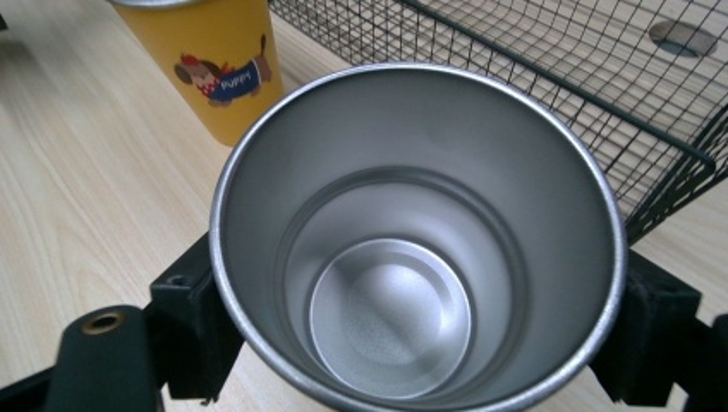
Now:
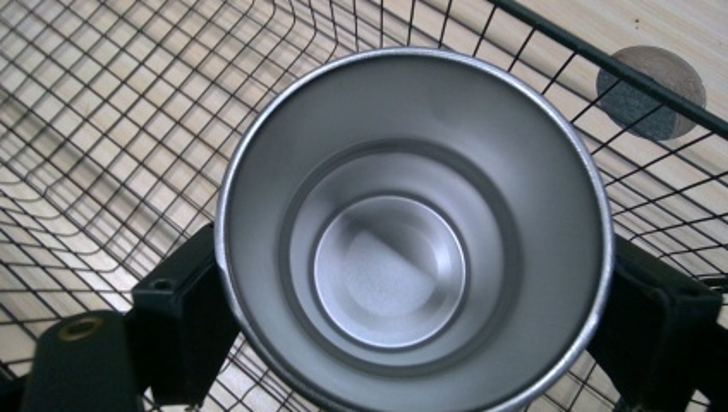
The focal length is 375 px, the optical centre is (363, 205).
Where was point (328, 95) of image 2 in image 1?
moved
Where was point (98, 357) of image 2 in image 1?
on the gripper
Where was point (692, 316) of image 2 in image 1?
on the gripper
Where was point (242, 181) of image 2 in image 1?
on the gripper
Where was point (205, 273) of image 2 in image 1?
on the gripper
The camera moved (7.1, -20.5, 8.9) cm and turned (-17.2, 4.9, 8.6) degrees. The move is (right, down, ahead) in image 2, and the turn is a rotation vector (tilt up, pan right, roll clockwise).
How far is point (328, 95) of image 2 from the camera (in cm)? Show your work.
In image 1: it moved, so can't triangulate
Estimated depth ≈ 7.6 cm
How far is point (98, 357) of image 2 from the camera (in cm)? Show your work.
In image 1: it moves with the camera, so can't triangulate
Estimated depth ≈ 5.2 cm
